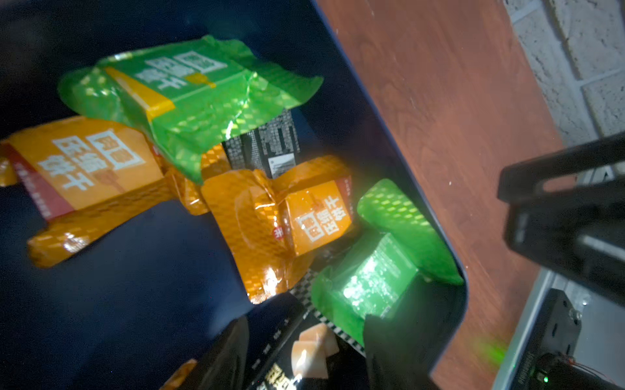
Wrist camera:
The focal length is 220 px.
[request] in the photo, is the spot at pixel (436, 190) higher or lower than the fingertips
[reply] higher
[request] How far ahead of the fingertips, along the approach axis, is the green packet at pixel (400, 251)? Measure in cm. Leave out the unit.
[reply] 3.5
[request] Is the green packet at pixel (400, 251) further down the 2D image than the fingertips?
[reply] no
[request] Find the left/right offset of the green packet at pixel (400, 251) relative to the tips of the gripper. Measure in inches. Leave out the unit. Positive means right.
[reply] 2.0
